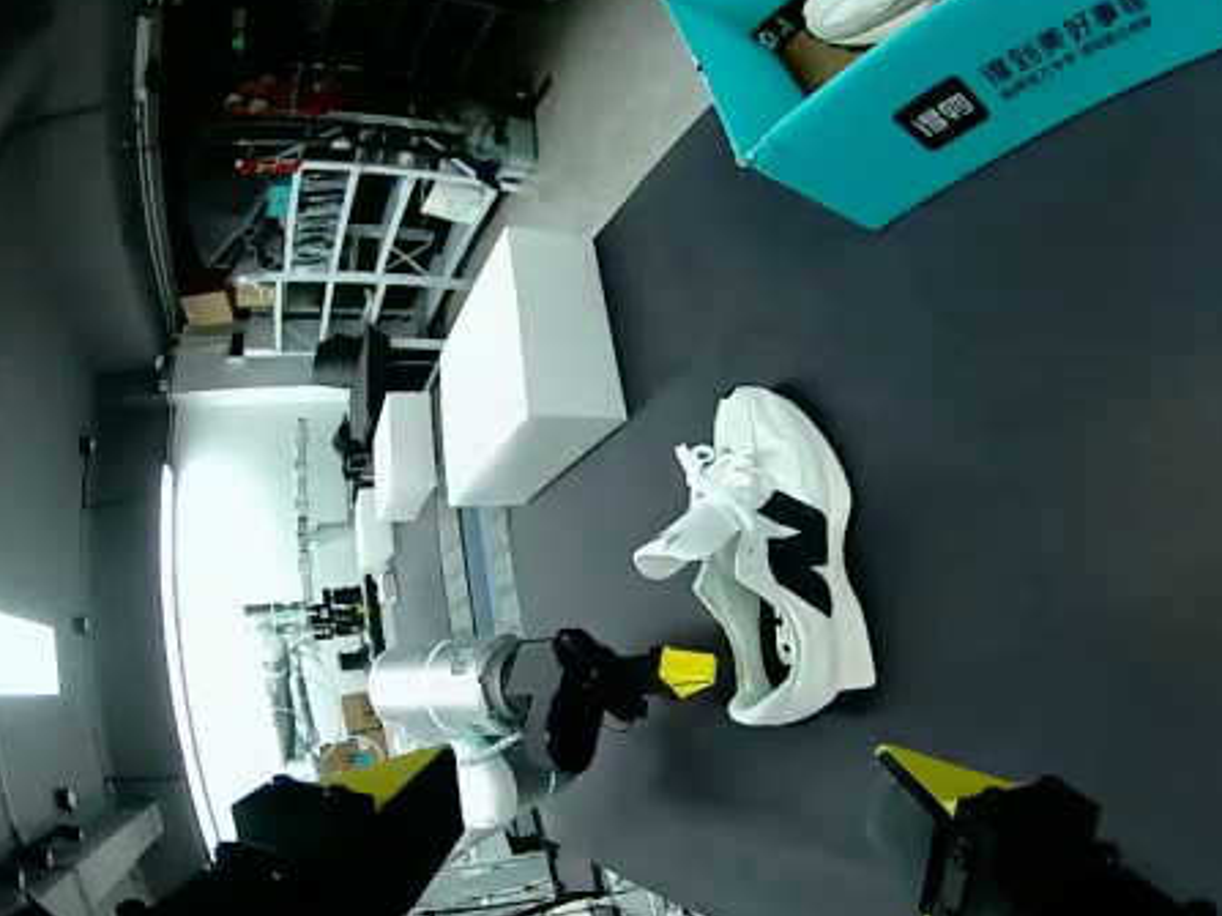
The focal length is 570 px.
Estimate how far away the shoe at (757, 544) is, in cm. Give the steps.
Actual size ~ 24.1 cm
Edges: (697, 447), (848, 688)
Size in the image = sqrt((848 - 697)**2 + (688 - 447)**2) = 284 px
Depth = focal length * actual size / size in the image = 570 * 24.1 / 284 = 48.4 cm
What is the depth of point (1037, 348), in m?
0.317
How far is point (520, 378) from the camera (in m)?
0.653
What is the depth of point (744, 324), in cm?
54.5
